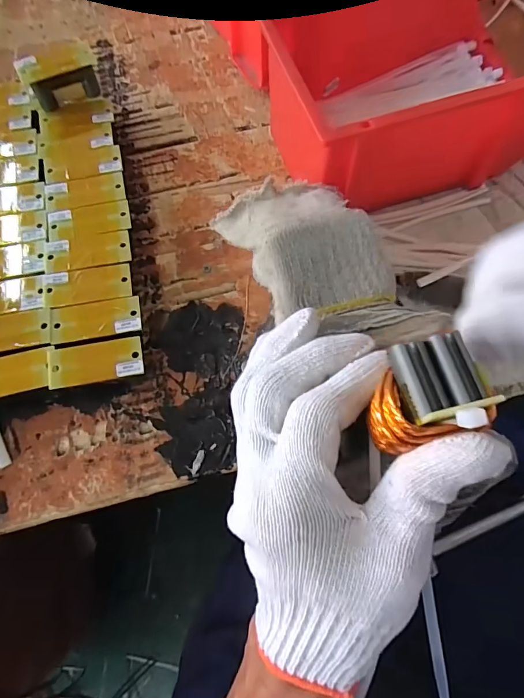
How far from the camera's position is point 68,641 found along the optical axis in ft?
2.61

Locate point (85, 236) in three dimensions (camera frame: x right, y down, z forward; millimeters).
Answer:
(-153, -97, 363)

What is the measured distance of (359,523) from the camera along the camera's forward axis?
17.5 centimetres

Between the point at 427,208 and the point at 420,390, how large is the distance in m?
0.31

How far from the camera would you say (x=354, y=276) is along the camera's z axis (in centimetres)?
25.8

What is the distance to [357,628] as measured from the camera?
17.2 centimetres

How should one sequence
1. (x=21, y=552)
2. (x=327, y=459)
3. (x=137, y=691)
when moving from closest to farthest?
1. (x=327, y=459)
2. (x=21, y=552)
3. (x=137, y=691)

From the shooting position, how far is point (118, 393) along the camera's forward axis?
34.8 cm

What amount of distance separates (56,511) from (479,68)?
0.55 meters

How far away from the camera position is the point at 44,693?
736 mm

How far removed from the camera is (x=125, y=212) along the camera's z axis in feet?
1.23

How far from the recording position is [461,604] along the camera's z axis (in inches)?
19.41

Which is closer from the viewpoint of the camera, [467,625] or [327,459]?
[327,459]

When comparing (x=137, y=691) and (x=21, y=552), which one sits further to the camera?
(x=137, y=691)

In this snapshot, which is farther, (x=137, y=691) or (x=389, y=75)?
(x=137, y=691)

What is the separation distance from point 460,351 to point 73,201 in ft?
1.16

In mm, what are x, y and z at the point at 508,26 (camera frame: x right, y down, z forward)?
(302, -396, 516)

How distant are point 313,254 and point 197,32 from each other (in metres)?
0.42

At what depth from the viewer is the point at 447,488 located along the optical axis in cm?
16.2

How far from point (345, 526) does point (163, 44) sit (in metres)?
0.57

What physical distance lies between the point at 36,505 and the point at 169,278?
8.43 inches

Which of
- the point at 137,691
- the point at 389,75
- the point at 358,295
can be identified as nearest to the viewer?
the point at 358,295

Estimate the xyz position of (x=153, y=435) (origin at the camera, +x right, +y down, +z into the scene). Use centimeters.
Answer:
(-8.8, 7.0, 34.0)
